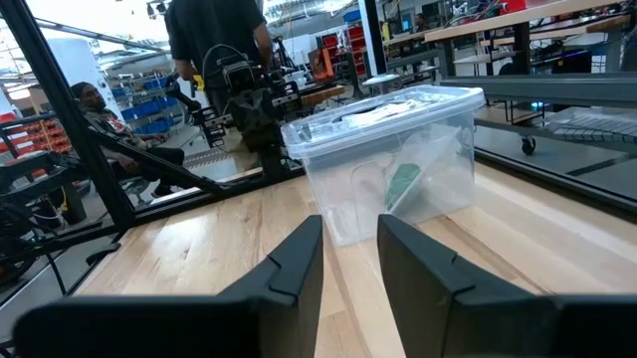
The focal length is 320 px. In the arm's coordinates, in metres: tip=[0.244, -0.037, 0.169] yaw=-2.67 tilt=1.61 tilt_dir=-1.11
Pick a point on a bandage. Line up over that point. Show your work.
Bandage: at (403, 186)
Spot straight below the gripper: below the image
Offset right in the image: about 0.083 m
Offset up in the image: about 0.324 m
Image right, in the arm's axes = (cos(yaw), sin(yaw)) = (cos(-2.67), sin(-2.67)) = (-0.891, -0.454)
Image up, in the arm's axes = (-sin(yaw), cos(yaw)) = (0.454, -0.891)
Move = offset right * image right + offset up * image up = 0.083 * (-0.891, -0.454) + 0.324 * (0.454, -0.891) = (0.073, -0.326) m
Target = tip + move = (0.244, -0.037) + (0.073, -0.326) = (0.317, -0.363) m
Distance to move = sqrt(0.073^2 + (-0.326)^2) = 0.334 m
Already lined up (within 0.02 m)? 0.334 >= 0.02, so no
